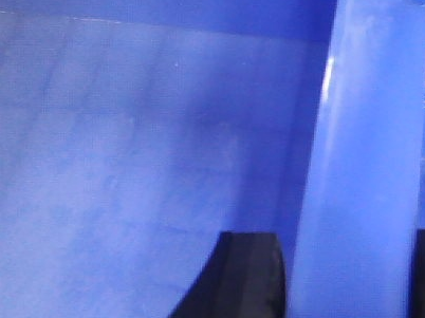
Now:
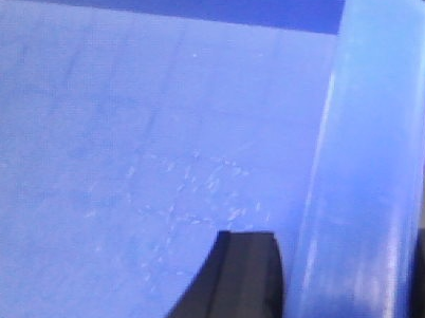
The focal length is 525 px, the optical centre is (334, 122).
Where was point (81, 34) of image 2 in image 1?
[73, 41]
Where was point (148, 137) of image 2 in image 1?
[139, 144]
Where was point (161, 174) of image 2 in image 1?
[151, 181]
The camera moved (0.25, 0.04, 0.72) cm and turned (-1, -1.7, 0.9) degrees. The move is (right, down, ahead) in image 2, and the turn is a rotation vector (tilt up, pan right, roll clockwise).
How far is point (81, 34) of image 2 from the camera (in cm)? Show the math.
Match in image 1: (73, 41)
Lens distortion: small
With the camera's turn undone = (73, 41) rotated by (1, 1.7, -0.9) degrees = (90, 37)
Shift in x = 90 − 81 = 9 px, too small to triangulate
Depth by eye ≈ 31.7 cm
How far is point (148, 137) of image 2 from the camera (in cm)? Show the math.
Match in image 1: (139, 144)
Lens distortion: small
With the camera's turn undone = (139, 144) rotated by (1, 1.7, -0.9) degrees = (157, 138)
Shift in x = 157 − 148 = 9 px, too small to triangulate
Depth by eye ≈ 28.5 cm
